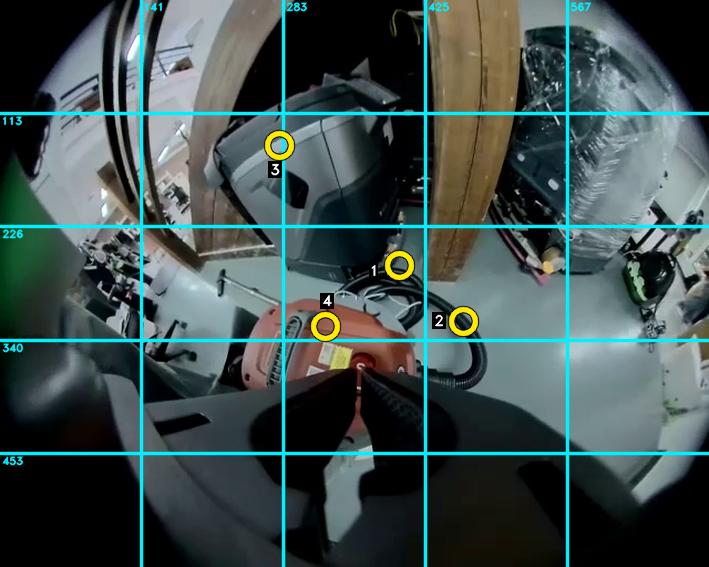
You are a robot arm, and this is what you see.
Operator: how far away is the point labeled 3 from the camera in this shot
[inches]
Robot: Approximately 12.3 inches.
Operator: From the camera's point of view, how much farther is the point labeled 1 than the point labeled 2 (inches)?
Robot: Approximately 14.1 inches.
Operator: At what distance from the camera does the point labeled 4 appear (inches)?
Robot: Approximately 10.2 inches.
